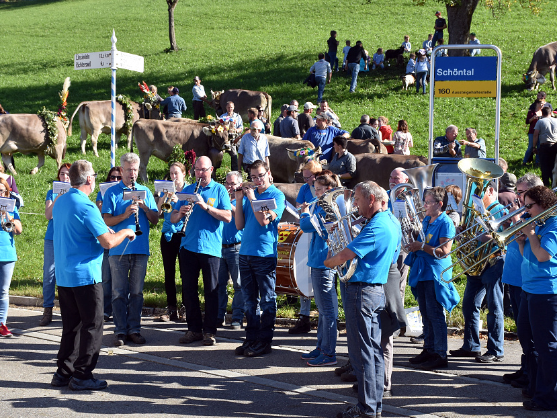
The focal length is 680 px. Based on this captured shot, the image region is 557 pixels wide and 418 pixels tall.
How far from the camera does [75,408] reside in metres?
5.93

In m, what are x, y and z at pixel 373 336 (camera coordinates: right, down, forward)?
(0.80, 1.08, 5.75)

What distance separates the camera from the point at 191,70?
103 feet

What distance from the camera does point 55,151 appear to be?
712 inches

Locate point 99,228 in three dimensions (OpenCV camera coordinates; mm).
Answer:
(-1667, 178, 6342)

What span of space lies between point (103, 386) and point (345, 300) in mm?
2510

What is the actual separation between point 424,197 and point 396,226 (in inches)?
70.3

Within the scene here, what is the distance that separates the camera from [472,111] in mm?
21174

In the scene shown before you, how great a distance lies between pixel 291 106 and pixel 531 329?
13029 mm

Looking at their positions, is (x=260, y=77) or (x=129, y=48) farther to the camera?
(x=129, y=48)

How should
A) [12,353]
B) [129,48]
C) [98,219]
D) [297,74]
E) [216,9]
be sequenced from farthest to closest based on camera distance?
[216,9], [129,48], [297,74], [12,353], [98,219]

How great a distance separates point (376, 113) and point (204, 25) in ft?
79.4

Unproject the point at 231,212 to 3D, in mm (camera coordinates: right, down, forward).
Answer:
(-568, 45, 8230)

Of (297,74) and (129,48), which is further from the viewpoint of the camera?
(129,48)

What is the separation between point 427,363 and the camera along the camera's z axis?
7.20 metres

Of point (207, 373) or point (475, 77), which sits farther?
point (475, 77)

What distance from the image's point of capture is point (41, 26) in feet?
159

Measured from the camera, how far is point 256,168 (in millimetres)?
7741

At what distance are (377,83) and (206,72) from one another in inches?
333

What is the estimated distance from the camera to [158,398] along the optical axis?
6.25m

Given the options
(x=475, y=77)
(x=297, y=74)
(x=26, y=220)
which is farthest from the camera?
(x=297, y=74)

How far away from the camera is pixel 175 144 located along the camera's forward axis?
55.9 ft

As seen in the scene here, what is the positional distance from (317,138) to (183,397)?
9.61m
